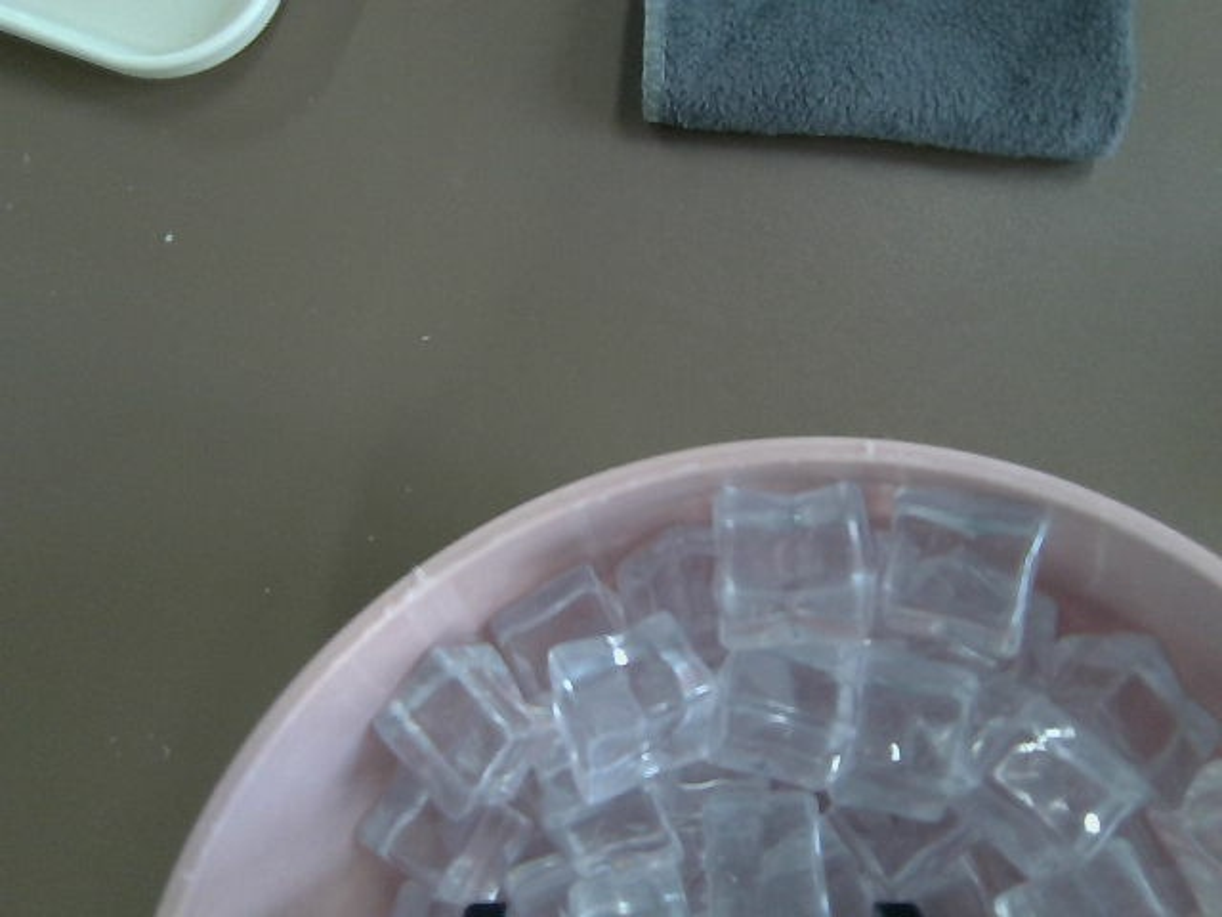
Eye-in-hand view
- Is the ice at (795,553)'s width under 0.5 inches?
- No.
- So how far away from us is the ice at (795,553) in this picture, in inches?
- Around 5.7 inches.
